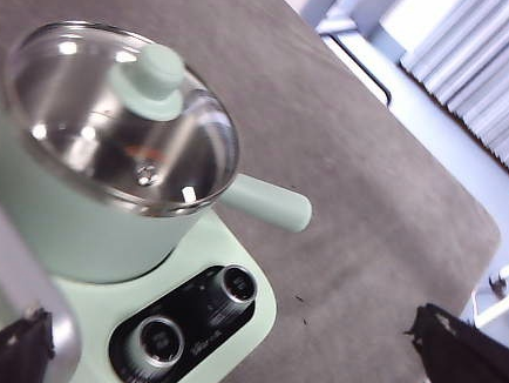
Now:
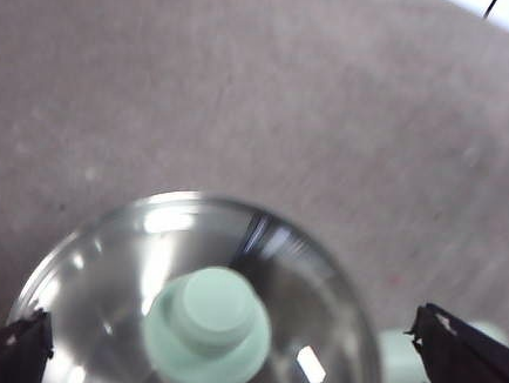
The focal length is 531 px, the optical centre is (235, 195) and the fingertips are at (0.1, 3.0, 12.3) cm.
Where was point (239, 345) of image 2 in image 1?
[165, 99]
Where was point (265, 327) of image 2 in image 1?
[181, 100]
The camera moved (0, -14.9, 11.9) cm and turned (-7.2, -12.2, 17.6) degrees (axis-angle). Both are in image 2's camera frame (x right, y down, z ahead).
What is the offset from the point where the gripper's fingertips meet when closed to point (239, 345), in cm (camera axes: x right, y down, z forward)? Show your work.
Same point in image 1: (165, 99)
Lens distortion: small
With the camera's turn undone = (165, 99) rotated by (7.2, 12.2, -17.6) degrees = (240, 40)
Shift in y = 40 - 345 = -305 px
Pixels from centre = 40 - 195 = -155 px
Depth = (focal length * move down - pixels from centre * move ahead) / shift = (531 * (-14.9) - (-155) * 11.9) / (-305) = (-7911.9 - (-1844.5)) / (-305) = -6067.4 / (-305) = 19.9 cm
Right of the camera = (x - centre x) * depth / focal length = (239 - 235) * 19.9 / 531 = 0.1 cm
Down from the camera = (y - centre y) * depth / focal length = (345 - 195) * 19.9 / 531 = 5.6 cm
Offset = (right, down, depth) - fingertips = (0.1, 5.6, 19.9) - (0.1, 3.0, 12.3) = (0.0, 2.6, 7.6) cm
Is that point where the fingertips would close? no
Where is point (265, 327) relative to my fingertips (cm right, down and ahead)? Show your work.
Same point in image 1: (181, 100)
Lens distortion: small
With the camera's turn undone = (181, 100) rotated by (7.2, 12.2, -17.6) degrees = (256, 35)
Shift in y = 35 - 327 = -292 px
Pixels from centre = 35 - 195 = -160 px
Depth = (focal length * move down - pixels from centre * move ahead) / shift = (531 * (-14.9) - (-160) * 11.9) / (-292) = (-7911.9 - (-1904)) / (-292) = -6007.9 / (-292) = 20.6 cm
Right of the camera = (x - centre x) * depth / focal length = (265 - 235) * 20.6 / 531 = 1.2 cm
Down from the camera = (y - centre y) * depth / focal length = (327 - 195) * 20.6 / 531 = 5.1 cm
Offset = (right, down, depth) - fingertips = (1.2, 5.1, 20.6) - (0.1, 3.0, 12.3) = (1.1, 2.1, 8.3) cm
Is that point where the fingertips would close? no
